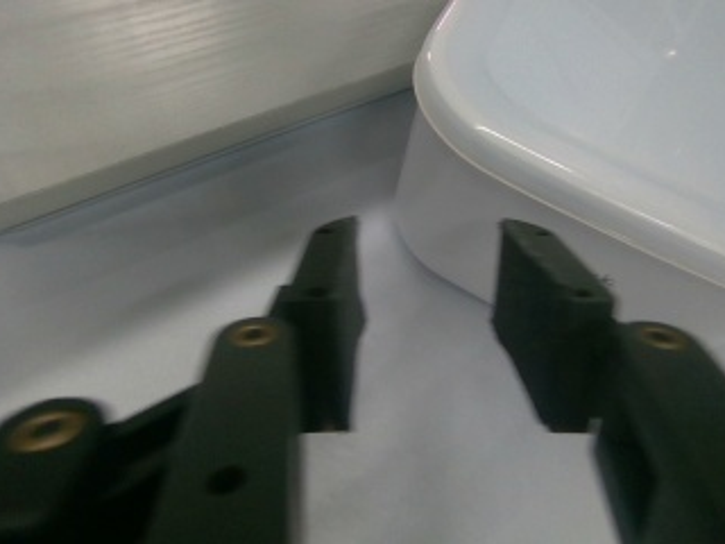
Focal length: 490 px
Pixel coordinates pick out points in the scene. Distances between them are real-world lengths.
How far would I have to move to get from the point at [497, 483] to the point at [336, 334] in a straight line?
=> Just about 2.9 inches.
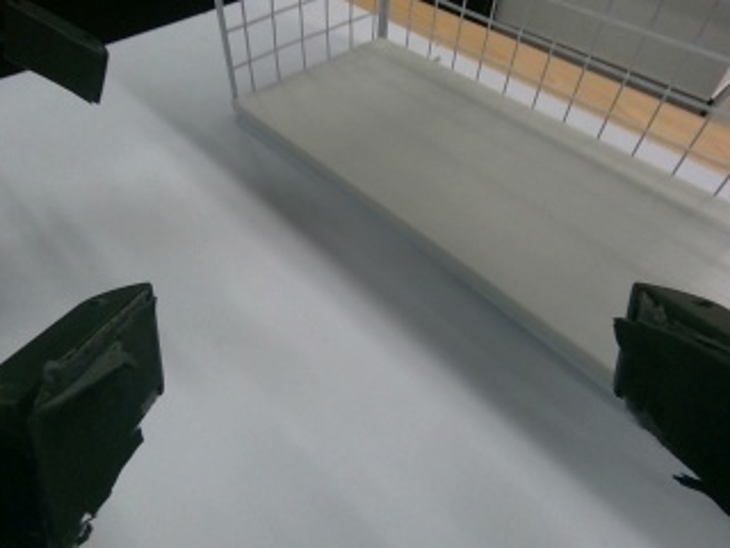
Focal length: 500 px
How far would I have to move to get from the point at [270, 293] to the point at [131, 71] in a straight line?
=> Just about 10.7 inches.
